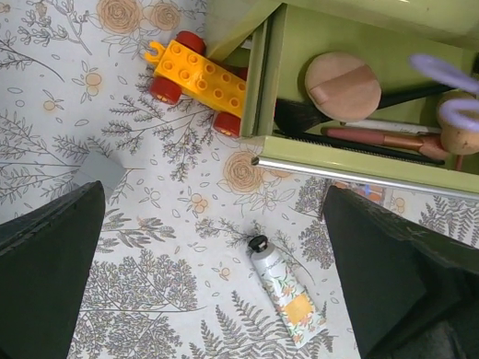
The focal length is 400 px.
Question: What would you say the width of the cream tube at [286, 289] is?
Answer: Something like 2.9 centimetres.

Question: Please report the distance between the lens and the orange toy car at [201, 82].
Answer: The depth is 33.8 centimetres.

